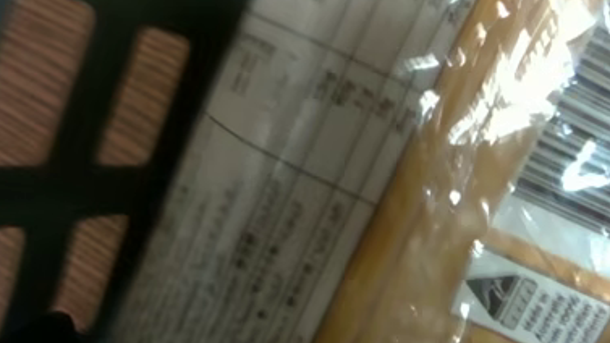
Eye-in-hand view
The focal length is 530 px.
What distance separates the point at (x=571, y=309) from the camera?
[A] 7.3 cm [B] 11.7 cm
A
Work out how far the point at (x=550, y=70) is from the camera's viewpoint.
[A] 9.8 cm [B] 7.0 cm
B
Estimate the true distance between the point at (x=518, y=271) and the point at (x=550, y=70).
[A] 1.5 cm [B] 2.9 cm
B
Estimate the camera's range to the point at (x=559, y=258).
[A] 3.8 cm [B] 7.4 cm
B
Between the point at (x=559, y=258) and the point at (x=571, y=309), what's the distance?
0.8 cm
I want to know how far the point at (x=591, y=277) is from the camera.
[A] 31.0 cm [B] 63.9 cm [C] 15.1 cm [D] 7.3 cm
D
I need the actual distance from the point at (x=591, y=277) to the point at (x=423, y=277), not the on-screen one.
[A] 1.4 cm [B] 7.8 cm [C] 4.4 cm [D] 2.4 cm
D
